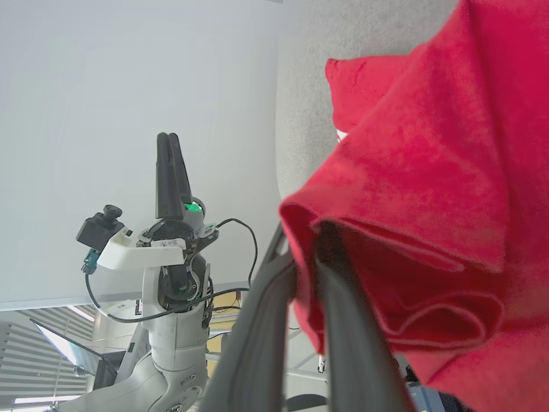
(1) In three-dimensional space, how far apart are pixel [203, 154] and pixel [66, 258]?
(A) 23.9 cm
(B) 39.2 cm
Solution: (B) 39.2 cm
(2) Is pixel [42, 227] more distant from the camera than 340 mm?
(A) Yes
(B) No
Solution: (A) Yes
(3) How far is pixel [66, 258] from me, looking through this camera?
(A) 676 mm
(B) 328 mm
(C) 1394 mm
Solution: (A) 676 mm
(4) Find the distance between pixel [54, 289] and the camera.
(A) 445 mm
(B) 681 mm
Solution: (B) 681 mm
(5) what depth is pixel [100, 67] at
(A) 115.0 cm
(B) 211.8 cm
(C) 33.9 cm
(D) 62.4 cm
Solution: (D) 62.4 cm
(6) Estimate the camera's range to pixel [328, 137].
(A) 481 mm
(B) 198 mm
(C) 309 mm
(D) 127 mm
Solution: (C) 309 mm
